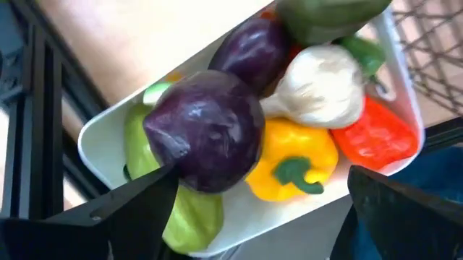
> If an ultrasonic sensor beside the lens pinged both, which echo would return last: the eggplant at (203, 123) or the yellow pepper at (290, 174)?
the yellow pepper
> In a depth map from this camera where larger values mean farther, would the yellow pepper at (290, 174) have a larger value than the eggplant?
yes
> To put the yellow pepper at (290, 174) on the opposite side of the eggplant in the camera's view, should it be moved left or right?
left
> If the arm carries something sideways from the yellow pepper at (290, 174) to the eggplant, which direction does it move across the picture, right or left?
left
